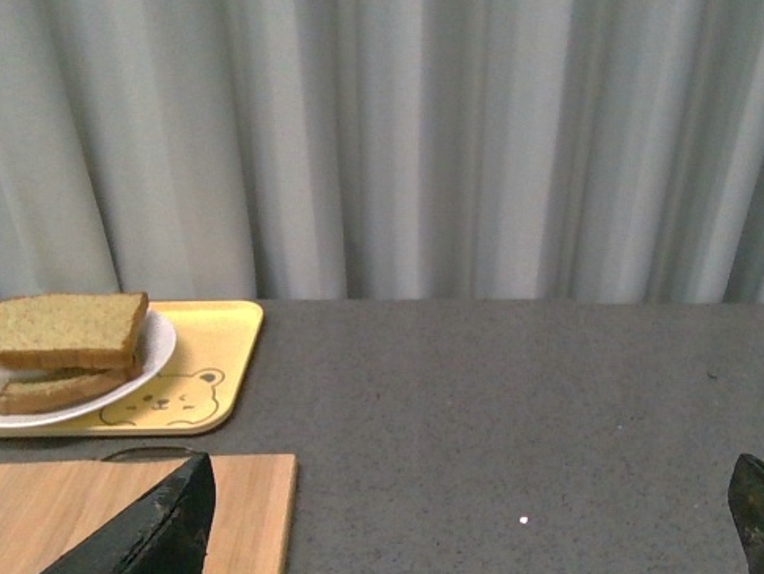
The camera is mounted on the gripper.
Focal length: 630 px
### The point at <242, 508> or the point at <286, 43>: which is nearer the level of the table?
point at <242, 508>

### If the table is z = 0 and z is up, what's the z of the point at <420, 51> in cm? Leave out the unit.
27.8

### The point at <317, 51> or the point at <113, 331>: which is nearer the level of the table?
point at <113, 331>

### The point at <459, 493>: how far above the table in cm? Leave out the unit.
0.0

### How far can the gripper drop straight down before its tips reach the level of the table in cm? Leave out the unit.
27.9

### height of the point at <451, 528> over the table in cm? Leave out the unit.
0.0

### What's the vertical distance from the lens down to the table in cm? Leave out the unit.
34.9

